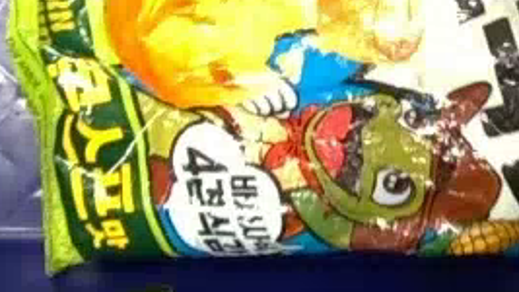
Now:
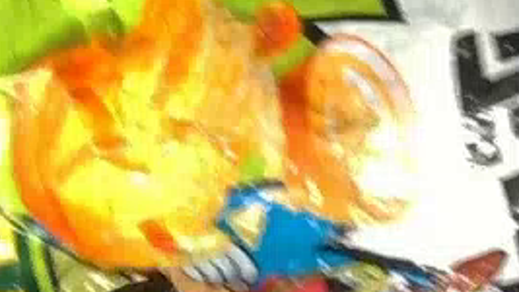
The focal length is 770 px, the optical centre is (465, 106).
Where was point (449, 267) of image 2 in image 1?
[446, 96]
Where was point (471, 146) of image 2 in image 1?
[460, 1]
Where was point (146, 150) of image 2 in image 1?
[211, 8]
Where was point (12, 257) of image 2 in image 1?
[108, 100]
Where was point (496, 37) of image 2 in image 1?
out of view
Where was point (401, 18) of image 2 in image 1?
out of view
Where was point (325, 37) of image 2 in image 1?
out of view
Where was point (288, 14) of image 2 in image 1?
out of view
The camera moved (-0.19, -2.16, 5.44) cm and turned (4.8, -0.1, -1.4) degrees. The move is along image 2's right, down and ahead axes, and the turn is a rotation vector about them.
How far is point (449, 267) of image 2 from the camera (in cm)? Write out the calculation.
Same point in image 1: (446, 96)
Lens distortion: small
Without the rotation = (446, 96) rotated by (-4.8, 0.1, 1.4) degrees = (447, 160)
Parallax in y = 160 - 267 = -107 px
Pixels from centre = 160 - 106 = 54 px
Depth = (focal length · move down - pixels from centre · move ahead) / parallax = (770 · (-2.16) - 54 · 5.44) / (-107) = (-1663.2 - 293.76) / (-107) = -1956.96 / (-107) = 18.3 cm
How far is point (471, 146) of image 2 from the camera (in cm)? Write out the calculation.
Same point in image 1: (460, 1)
Lens distortion: small
Without the rotation = (460, 1) rotated by (-4.8, 0.1, 1.4) degrees = (463, 66)
Parallax in y = 66 - 146 = -80 px
Pixels from centre = 66 - 106 = -40 px
Depth = (focal length · move down - pixels from centre · move ahead) / parallax = (770 · (-2.16) - (-40) · 5.44) / (-80) = (-1663.2 - (-217.6)) / (-80) = -1445.6 / (-80) = 18.1 cm
